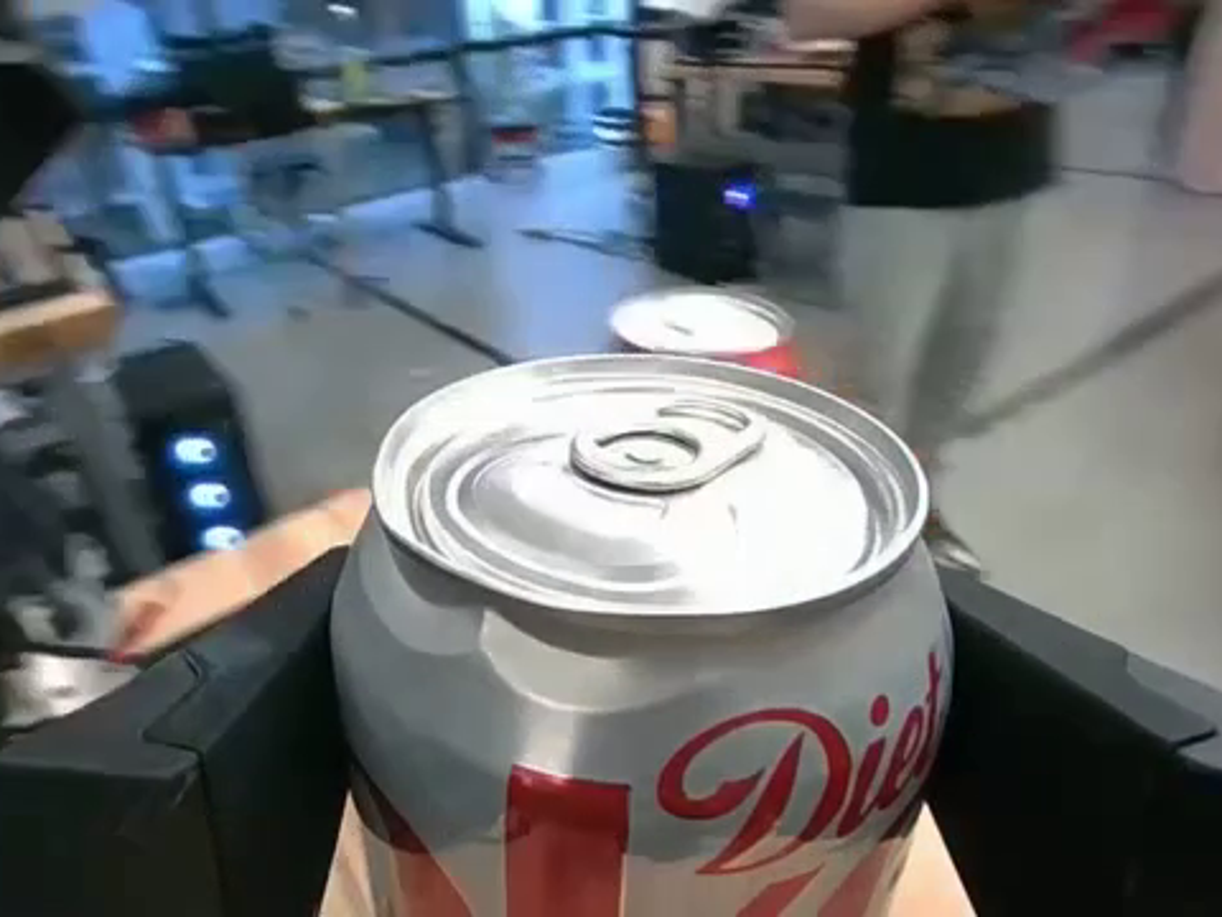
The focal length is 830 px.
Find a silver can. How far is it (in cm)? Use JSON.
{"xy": [642, 635], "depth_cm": 6.4}
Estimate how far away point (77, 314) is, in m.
1.307
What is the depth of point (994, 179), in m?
1.225
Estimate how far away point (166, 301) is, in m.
4.098
